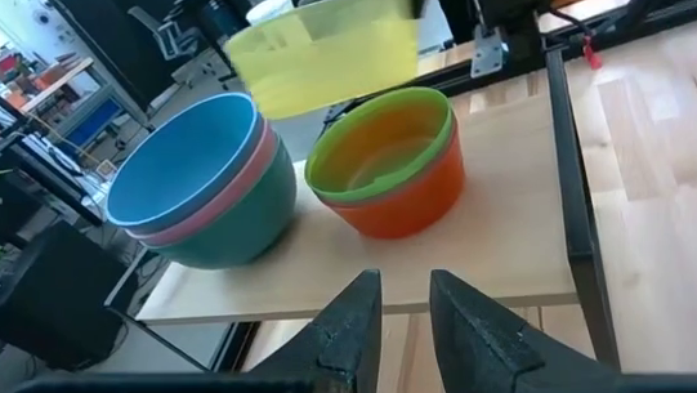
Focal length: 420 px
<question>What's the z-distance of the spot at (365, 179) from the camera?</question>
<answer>Maybe 357 mm.</answer>
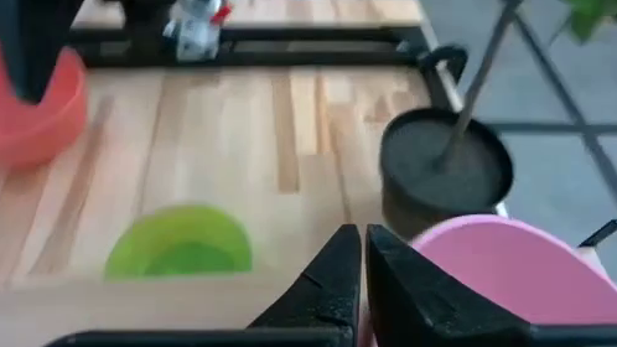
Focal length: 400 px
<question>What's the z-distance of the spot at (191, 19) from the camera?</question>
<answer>Maybe 564 mm.</answer>
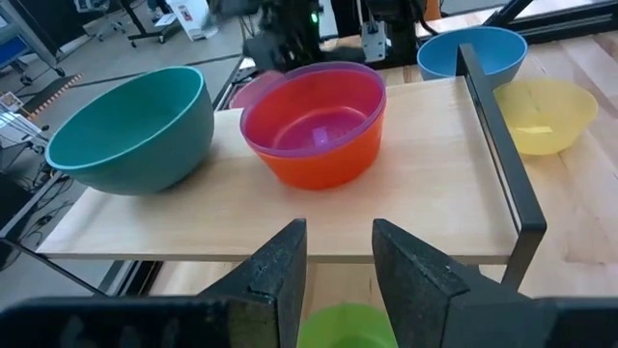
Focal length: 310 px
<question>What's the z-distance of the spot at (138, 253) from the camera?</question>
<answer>Maybe 254 mm.</answer>
